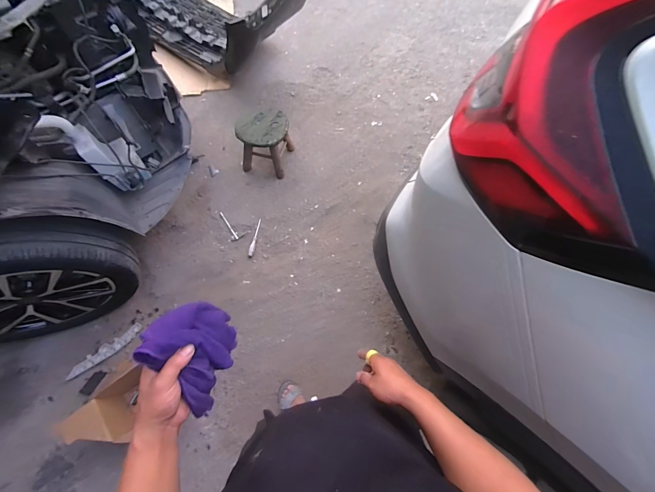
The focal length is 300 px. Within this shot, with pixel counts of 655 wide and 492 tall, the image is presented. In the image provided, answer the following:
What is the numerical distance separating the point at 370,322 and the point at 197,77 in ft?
6.94

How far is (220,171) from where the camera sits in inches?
71.35

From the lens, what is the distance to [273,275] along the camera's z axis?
154.3cm

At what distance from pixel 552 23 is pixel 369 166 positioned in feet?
4.99

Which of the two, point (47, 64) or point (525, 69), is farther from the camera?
point (47, 64)

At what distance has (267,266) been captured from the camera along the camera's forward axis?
1.56m

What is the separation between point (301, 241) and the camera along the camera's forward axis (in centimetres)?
162.2

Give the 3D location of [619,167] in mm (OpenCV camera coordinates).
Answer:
(326, -87, 331)

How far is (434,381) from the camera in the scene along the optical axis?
130.2 cm

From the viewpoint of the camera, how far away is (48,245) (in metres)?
0.94

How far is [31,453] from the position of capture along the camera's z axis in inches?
47.56

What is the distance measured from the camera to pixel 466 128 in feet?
1.50

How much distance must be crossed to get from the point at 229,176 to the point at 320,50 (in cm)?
131.9

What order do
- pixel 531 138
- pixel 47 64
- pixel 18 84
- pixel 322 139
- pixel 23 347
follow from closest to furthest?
pixel 531 138 < pixel 18 84 < pixel 47 64 < pixel 23 347 < pixel 322 139

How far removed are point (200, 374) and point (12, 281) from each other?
1033mm

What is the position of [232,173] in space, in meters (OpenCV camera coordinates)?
(-0.575, -0.442, 1.800)

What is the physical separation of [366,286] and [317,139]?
1024mm

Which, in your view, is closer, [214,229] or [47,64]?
[47,64]

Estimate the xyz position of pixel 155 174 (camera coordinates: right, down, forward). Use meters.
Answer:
(-0.826, -0.343, 1.419)

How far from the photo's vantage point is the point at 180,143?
146.4 cm

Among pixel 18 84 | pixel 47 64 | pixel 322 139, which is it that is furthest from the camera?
pixel 322 139

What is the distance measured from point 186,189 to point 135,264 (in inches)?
24.76

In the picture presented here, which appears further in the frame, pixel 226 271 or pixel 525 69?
pixel 226 271
